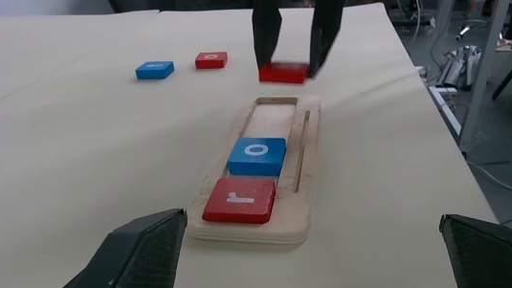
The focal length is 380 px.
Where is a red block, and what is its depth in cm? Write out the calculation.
Location: (211, 59)
Edges: (195, 60), (227, 60)
Span in pixels = 227 - 195 = 32 px
Actual span: about 3.2 cm
Distance = focal length * actual span / span in pixels = 380 * 3.2 / 32 = 38.0 cm
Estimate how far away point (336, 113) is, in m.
0.289
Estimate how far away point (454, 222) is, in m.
0.096
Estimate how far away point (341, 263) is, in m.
0.165
